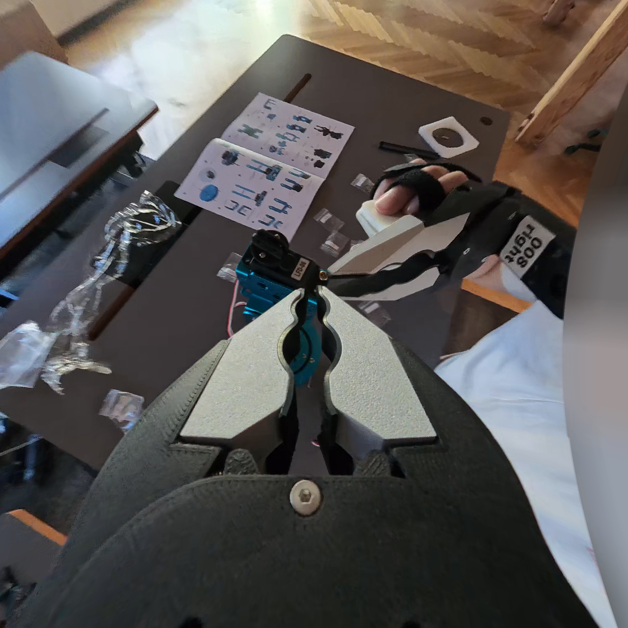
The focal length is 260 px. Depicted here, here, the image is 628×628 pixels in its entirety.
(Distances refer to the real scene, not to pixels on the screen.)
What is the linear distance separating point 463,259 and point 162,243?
0.56 m

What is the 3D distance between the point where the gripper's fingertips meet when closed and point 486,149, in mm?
850

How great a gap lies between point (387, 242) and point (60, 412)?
1.835 feet

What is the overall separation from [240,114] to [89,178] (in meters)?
0.94

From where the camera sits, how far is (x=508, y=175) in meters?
2.16

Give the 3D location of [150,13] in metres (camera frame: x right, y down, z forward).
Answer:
(-1.646, -3.026, 2.654)

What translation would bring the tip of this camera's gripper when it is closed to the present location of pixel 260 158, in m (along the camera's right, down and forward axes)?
(-0.127, -0.359, 0.479)

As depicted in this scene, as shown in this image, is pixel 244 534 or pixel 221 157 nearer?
pixel 244 534

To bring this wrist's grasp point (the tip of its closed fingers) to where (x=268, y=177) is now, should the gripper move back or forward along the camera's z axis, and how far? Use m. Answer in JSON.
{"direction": "forward", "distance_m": 0.463}

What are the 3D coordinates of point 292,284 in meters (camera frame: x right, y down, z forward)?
(-0.013, -0.018, 0.161)

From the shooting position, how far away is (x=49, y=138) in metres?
1.14

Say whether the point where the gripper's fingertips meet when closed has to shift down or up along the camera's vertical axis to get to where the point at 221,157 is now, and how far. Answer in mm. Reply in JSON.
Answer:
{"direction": "up", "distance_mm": 355}

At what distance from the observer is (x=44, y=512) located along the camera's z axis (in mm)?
1207

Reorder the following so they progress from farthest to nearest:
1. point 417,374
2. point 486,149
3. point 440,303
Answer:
point 486,149 > point 440,303 > point 417,374

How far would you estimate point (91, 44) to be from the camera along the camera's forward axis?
2.42 meters

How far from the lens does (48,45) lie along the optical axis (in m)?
2.02

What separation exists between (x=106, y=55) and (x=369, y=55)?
246.3cm

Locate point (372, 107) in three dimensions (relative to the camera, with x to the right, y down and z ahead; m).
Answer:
(0.167, -0.586, 0.748)

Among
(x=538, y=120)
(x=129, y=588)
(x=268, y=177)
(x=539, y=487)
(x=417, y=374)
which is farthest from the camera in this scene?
(x=538, y=120)

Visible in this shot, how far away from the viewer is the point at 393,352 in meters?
0.09

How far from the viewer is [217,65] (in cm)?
243.1

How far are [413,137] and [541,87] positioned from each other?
3.34 metres

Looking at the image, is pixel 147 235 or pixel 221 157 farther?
pixel 221 157

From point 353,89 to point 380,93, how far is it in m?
0.08

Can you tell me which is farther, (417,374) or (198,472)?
(417,374)

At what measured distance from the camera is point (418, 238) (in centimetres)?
16.6

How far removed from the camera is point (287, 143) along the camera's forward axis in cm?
67.2
